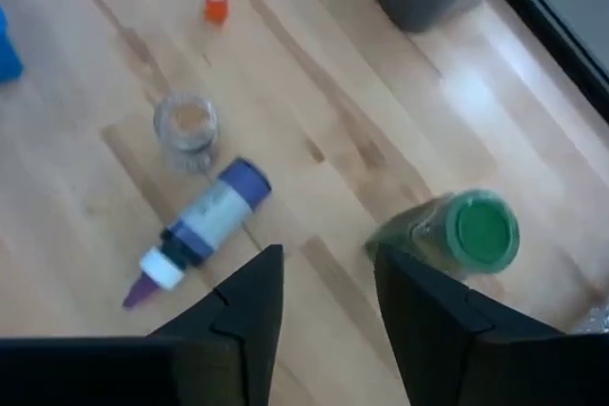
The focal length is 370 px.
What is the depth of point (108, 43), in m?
0.28
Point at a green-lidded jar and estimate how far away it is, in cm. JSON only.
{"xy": [456, 231], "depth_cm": 18.8}
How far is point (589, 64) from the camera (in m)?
0.36
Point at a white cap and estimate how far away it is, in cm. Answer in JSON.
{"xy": [160, 268], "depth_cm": 22.6}
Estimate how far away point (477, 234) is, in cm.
18.9
